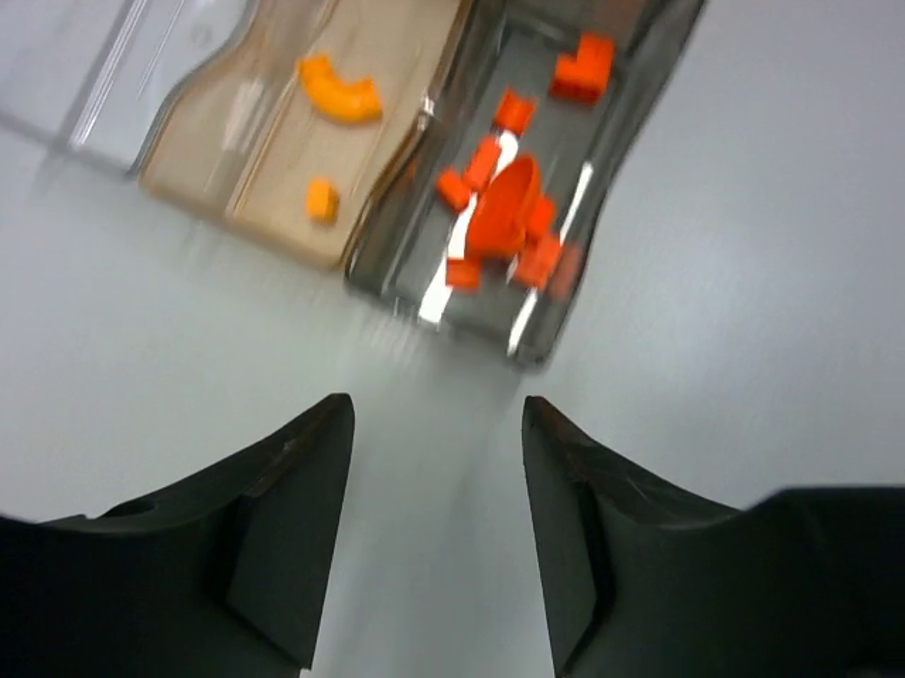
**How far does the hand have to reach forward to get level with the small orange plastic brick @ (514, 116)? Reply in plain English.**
Projected onto the approach axis, the distance from the fingertips to the small orange plastic brick @ (514, 116) comes to 16.0 cm.

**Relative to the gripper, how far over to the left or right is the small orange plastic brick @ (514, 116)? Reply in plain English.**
The left-right offset of the small orange plastic brick @ (514, 116) with respect to the end effector is 3.2 cm to the right.

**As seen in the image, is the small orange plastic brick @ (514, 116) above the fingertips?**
Yes.

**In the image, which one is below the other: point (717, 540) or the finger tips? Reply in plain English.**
Point (717, 540) appears below the finger tips in the image.

